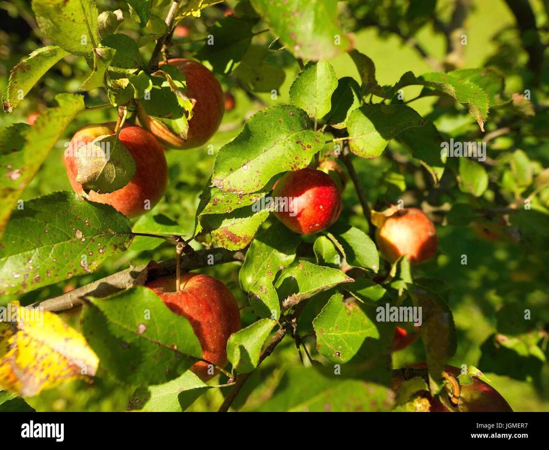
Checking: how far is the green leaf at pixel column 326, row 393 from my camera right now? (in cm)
I'd estimate 22.4 cm.

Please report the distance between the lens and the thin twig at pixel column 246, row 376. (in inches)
It's about 11.7 in away.

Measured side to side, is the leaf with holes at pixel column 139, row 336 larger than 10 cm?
no

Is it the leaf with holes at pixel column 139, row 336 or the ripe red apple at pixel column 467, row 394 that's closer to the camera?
The leaf with holes is in front.

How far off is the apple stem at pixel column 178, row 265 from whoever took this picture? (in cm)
31.8 cm from the camera.

